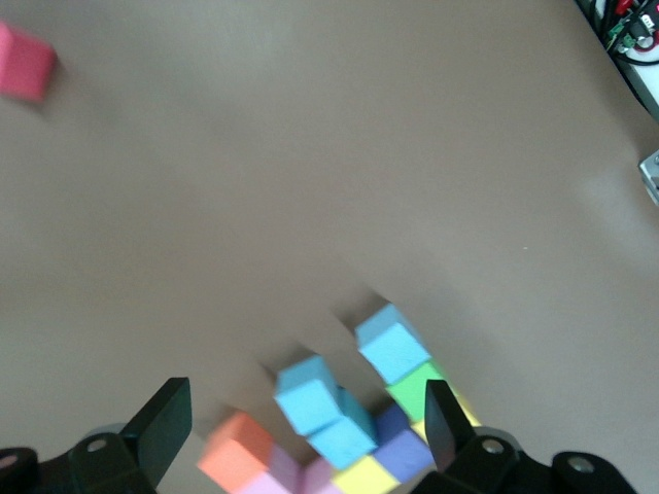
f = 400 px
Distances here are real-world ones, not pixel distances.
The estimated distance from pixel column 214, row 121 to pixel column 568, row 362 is 56 cm.
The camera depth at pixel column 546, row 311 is 52 cm.
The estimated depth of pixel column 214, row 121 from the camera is 46 cm.
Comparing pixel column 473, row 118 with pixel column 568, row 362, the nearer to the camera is pixel column 473, row 118.
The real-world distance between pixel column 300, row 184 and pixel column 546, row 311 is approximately 36 cm.
